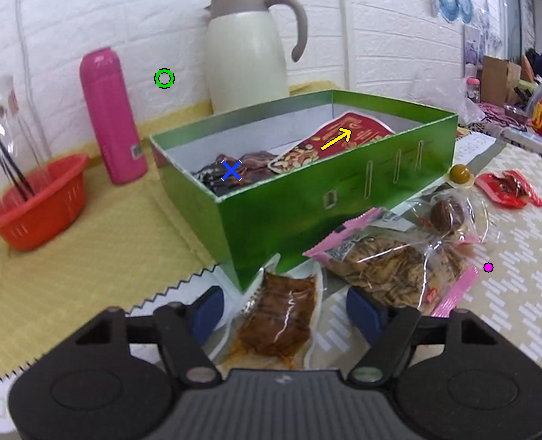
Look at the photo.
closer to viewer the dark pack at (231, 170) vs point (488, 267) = Point (488, 267).
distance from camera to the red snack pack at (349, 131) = 11.1 inches.
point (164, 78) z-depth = 16.5 inches.
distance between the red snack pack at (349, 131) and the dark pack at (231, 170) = 5.1 inches.
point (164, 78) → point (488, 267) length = 20.1 inches.
